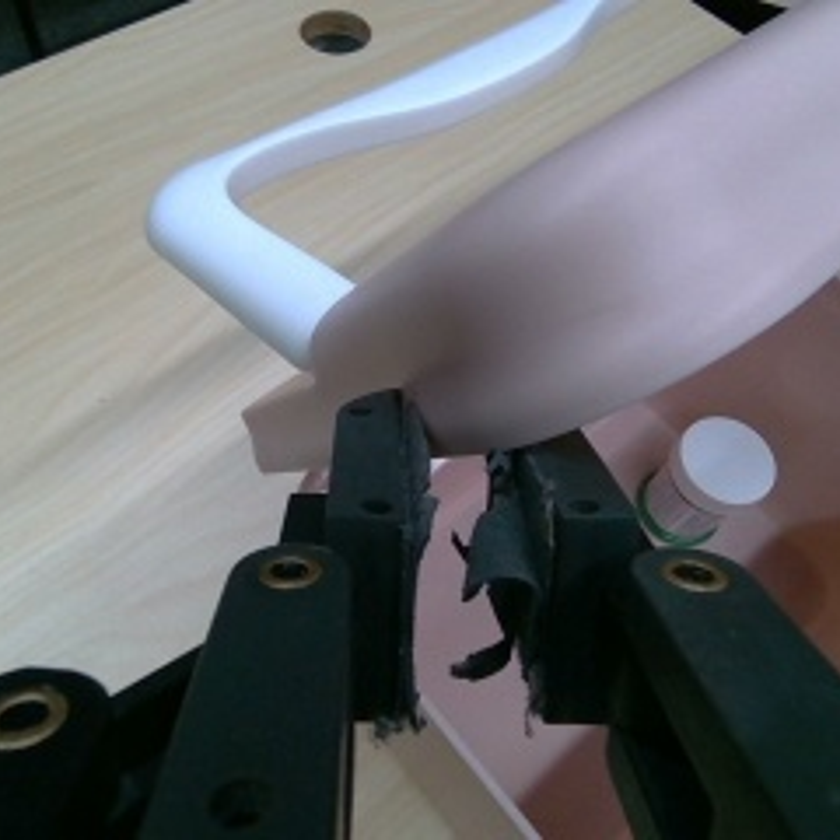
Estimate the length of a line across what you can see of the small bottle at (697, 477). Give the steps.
Real size ≈ 3.2 cm
Opposite edges: (677, 449), (725, 514)
Size in pixels = √((725 - 677)² + (514 - 449)²) = 81 px
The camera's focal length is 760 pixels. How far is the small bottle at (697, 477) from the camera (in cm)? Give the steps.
Depth = focal length · real size / size in pixels = 760 · 3.2 / 81 = 30.0 cm
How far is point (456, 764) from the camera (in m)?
0.20
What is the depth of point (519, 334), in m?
0.09
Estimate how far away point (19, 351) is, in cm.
37.6
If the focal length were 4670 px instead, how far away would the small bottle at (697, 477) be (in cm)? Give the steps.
Depth = focal length · real size / size in pixels = 4670 · 3.2 / 81 = 184.5 cm
